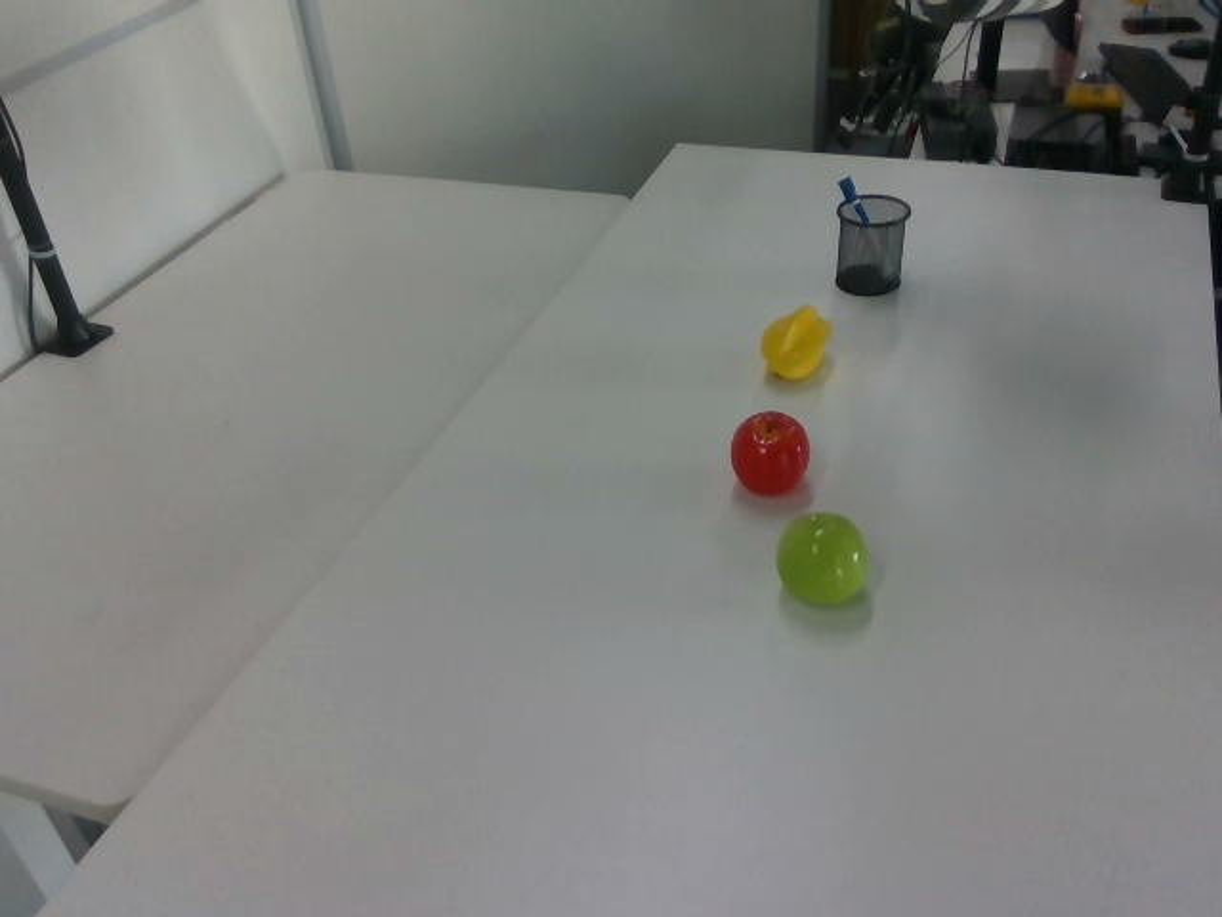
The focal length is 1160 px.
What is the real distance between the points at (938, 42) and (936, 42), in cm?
0.4
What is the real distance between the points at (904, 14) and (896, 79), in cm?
7.1
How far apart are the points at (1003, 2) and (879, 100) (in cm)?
23.1
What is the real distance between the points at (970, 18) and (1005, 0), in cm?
3.4
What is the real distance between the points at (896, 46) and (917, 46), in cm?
2.3
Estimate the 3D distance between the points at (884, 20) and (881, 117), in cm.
15.1
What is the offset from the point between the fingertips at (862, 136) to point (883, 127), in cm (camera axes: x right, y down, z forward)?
2.8, -1.5, 1.3
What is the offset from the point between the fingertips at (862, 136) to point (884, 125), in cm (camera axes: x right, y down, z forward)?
3.0, -1.6, 1.0
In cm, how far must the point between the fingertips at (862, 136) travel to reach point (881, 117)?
3.7
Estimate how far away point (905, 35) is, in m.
1.25
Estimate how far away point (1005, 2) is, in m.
1.10
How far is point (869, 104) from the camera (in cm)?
132.4
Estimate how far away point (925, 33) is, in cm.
124.9
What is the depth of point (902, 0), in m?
1.23
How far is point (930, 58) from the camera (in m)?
1.28
